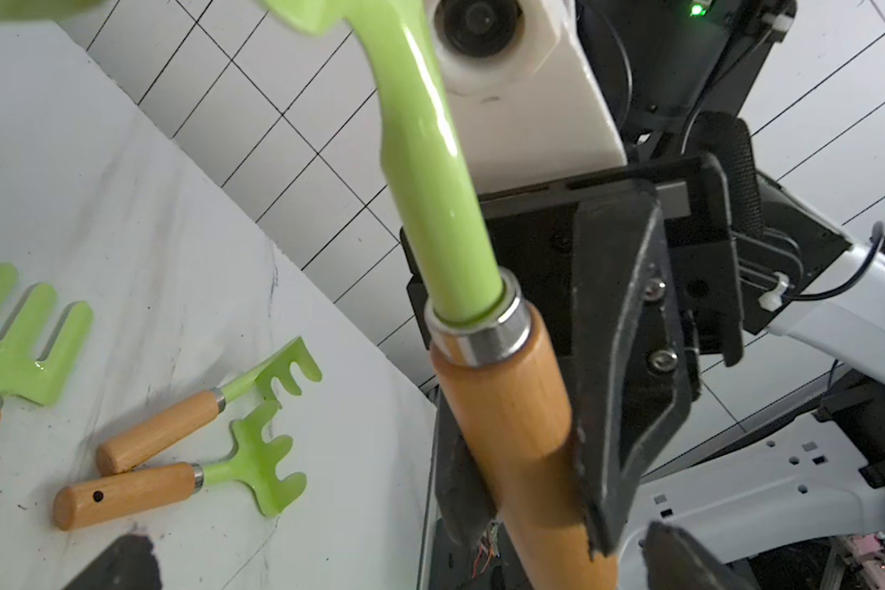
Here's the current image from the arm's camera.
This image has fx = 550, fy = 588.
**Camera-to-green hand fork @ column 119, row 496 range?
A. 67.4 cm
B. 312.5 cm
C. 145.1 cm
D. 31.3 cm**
D.

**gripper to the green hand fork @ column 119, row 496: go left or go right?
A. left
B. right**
A.

